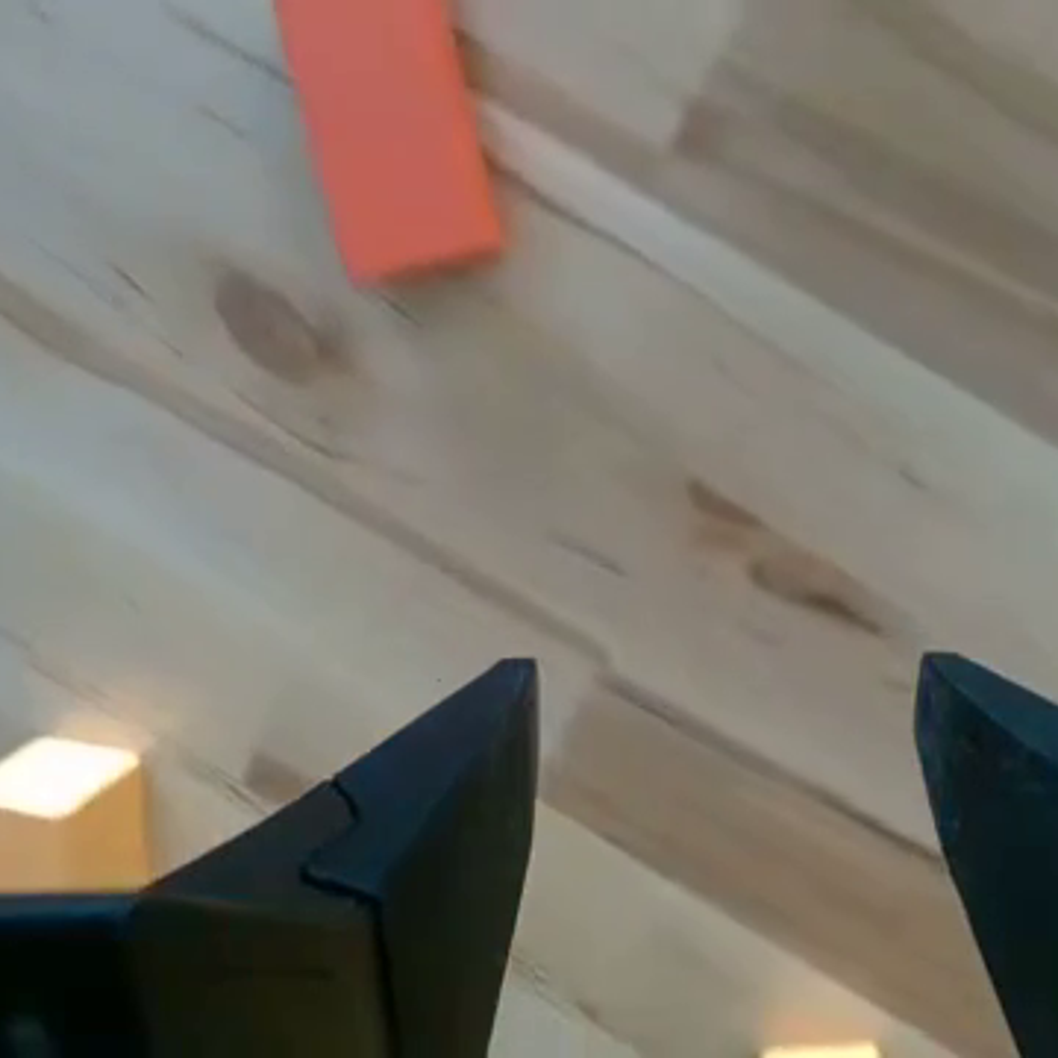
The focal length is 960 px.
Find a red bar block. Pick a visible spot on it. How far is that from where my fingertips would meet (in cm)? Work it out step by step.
Where the fingertips would meet: pixel (741, 696), depth ≈ 10.9 cm
Red bar block: pixel (371, 48), depth ≈ 17.7 cm
Ahead = object depth − fingertip depth = 17.7 − 10.9 = 6.8 cm
Right of the fingertips ≈ -6.2 cm
Down from the fingertips ≈ -10.9 cm
Straight-line distance = √(ahead² + right² + down²) = √(6.8² + (-6.2)² + (-10.9)²) = 14.3 cm
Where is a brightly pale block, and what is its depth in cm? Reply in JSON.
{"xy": [51, 809], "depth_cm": 22.6}
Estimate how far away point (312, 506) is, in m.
0.220
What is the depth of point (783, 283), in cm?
18.8
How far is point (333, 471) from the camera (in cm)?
21.7
